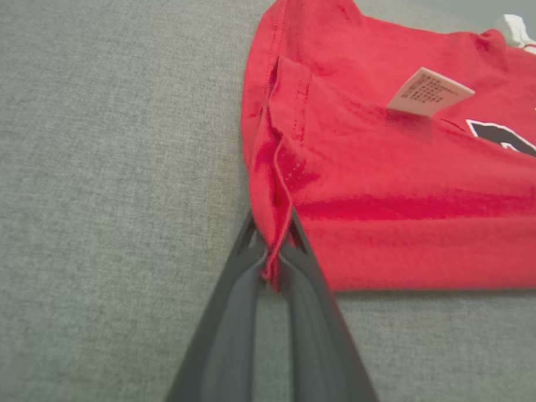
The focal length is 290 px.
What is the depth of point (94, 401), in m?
0.081
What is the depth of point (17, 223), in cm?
9.9
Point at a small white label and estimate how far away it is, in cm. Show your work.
Position in the image: (429, 92)
Edges: (423, 115), (442, 75)
Size in pixels = √((442 - 423)² + (115 - 75)²) = 44 px
Physical size ≈ 2.3 cm
Depth = focal length × physical size / size in pixels = 290 × 2.3 / 44 = 15.2 cm
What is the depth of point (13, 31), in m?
0.150
